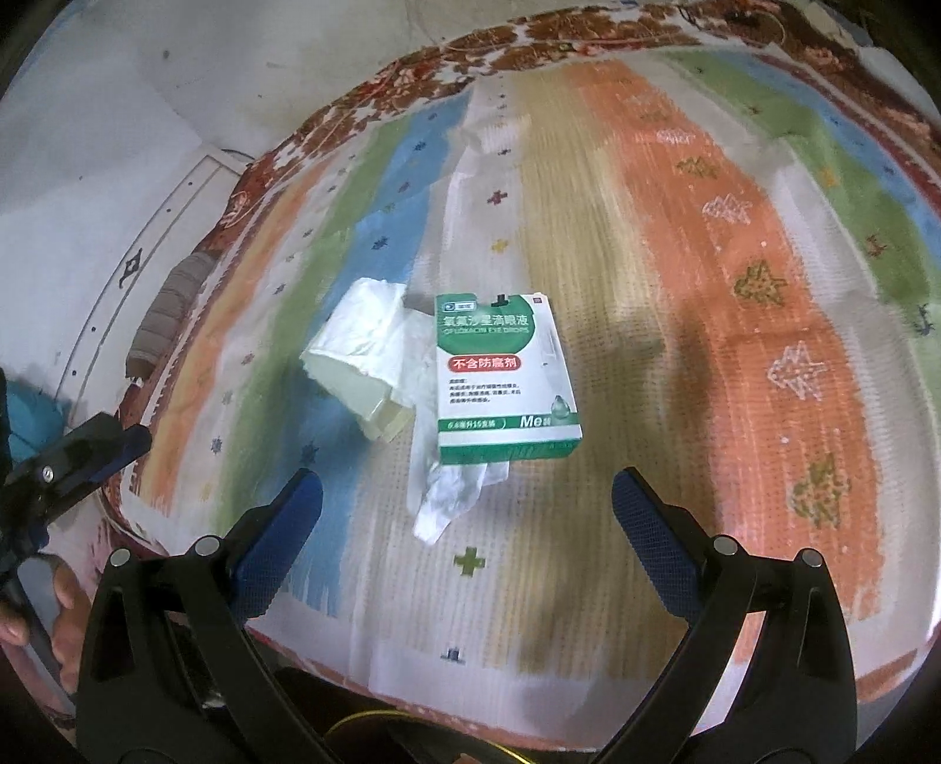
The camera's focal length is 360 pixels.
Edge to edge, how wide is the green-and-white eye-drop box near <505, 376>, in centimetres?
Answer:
About 7.0 cm.
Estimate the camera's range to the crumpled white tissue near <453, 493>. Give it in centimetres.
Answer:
Depth: 17.6 cm.
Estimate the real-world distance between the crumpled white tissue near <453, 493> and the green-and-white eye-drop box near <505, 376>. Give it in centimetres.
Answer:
Roughly 6.6 cm in a straight line.
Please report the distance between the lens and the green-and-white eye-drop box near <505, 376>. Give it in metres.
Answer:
It's 0.184 m away.
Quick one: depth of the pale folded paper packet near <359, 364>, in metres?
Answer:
It's about 0.207 m away.
